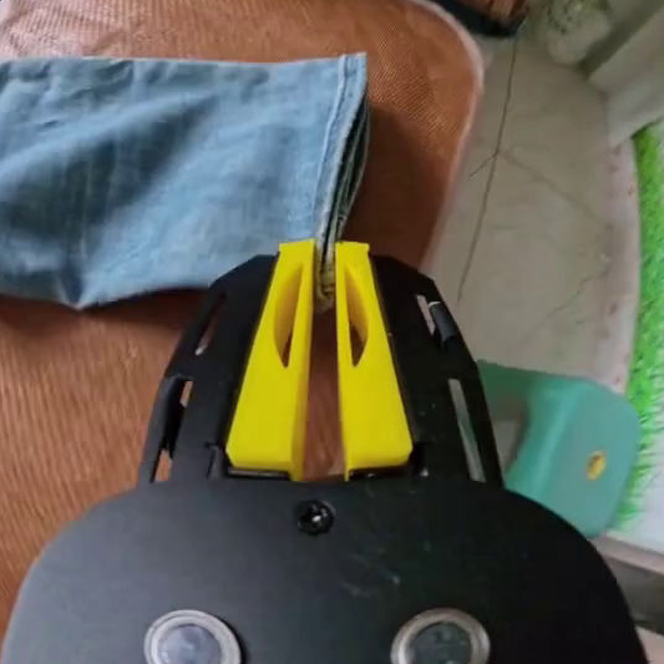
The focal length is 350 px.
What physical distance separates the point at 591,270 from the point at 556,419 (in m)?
0.754

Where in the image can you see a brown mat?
[113,416]

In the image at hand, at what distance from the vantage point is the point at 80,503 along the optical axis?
0.710 ft

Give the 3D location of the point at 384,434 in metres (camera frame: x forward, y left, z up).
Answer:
(0.069, -0.010, -0.021)

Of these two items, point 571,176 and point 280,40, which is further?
point 571,176

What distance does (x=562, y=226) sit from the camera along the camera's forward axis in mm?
993

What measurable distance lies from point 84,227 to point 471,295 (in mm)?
898

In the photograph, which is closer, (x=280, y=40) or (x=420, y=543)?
(x=420, y=543)

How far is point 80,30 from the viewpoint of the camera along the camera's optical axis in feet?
0.758

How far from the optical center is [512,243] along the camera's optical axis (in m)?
0.948

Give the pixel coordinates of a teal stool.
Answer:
[562, 441]

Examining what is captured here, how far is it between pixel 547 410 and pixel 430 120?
552 mm

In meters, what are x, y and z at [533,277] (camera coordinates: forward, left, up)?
(0.956, -0.618, 0.143)

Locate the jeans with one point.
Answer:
[64, 180]

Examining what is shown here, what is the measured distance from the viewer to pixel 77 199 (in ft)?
0.712

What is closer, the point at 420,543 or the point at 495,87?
the point at 420,543

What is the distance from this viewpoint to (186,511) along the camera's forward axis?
0.170 feet

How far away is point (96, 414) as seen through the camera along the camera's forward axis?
0.226 metres

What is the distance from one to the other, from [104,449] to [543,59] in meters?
1.899

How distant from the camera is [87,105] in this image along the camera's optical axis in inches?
8.65
